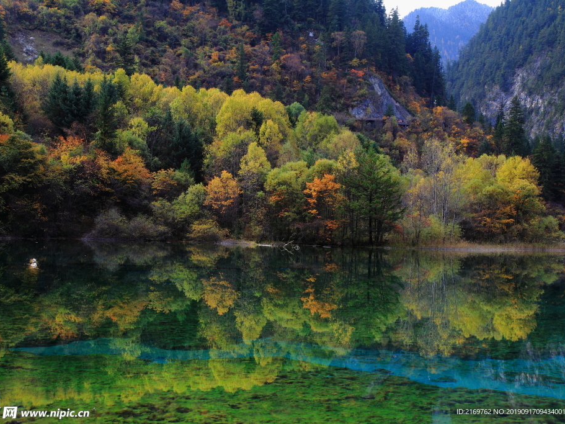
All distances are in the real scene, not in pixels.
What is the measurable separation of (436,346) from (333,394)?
4.88 metres

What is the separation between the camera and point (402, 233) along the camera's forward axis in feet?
160

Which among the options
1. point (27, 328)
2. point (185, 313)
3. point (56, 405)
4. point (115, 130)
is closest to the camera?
point (56, 405)

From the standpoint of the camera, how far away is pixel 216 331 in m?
13.2

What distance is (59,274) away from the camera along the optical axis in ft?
74.3

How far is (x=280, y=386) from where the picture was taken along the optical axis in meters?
8.91

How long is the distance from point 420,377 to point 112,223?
41740mm

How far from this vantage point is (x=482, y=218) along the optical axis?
52191mm

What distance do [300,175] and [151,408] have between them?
4320 centimetres

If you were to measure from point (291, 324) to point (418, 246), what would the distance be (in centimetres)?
3722

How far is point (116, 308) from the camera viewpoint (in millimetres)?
15479

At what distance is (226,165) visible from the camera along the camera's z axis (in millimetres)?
54218

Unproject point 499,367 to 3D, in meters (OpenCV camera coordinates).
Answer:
(5.11, 3.67, 10.60)

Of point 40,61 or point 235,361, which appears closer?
point 235,361

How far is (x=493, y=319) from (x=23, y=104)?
55403 millimetres

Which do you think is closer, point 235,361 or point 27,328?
point 235,361

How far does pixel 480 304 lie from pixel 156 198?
38501mm

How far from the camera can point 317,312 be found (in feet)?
52.5

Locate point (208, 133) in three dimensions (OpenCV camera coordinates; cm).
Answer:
(-1047, -1108, 6313)

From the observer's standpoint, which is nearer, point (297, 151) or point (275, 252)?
point (275, 252)

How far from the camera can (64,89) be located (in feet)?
168

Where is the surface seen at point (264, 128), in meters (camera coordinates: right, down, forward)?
(-2.44, -11.34, 60.41)

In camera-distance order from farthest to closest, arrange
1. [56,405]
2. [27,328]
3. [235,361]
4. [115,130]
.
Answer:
1. [115,130]
2. [27,328]
3. [235,361]
4. [56,405]
